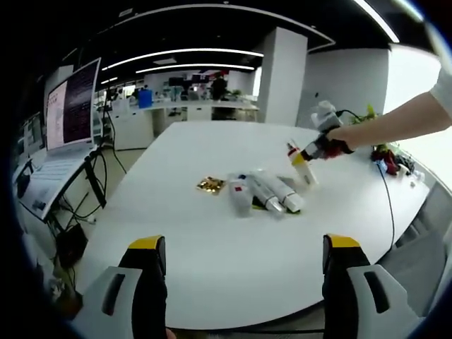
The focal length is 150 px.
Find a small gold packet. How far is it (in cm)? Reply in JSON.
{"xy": [210, 185], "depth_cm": 39.1}
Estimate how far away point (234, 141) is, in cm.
70.8
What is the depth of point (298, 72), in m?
2.24
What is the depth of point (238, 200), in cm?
31.6
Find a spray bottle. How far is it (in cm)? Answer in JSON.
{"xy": [299, 162], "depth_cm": 38.9}
